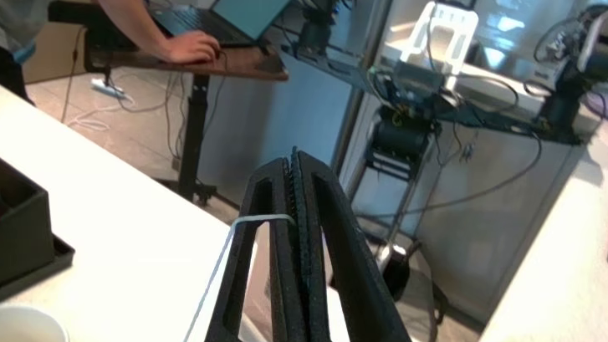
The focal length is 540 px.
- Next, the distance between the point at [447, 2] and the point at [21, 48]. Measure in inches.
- Roughly 44.0 inches in a straight line.
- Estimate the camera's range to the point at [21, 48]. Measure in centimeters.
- The depth is 133.8 centimeters.
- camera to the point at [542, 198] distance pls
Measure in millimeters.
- 1572 millimeters from the camera.
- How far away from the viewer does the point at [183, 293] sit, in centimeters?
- That's 59.1 centimeters.
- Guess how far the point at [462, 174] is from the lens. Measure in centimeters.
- It's 163.4 centimeters away.
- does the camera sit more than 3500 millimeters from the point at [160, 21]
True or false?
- False.
